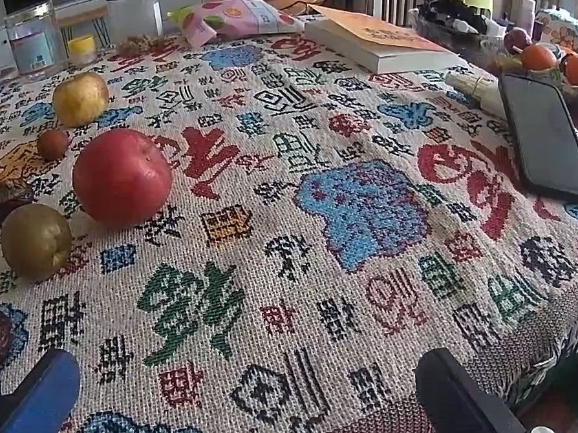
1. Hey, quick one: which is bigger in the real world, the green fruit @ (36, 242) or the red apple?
The red apple
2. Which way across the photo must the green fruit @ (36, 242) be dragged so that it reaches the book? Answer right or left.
Right
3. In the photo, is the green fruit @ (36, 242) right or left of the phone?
Left
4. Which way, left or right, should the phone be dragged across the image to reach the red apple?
Left
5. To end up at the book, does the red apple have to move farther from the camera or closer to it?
Farther
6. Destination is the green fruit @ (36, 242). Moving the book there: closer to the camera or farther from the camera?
Closer
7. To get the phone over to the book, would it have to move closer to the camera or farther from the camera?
Farther
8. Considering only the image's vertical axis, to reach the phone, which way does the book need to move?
Down
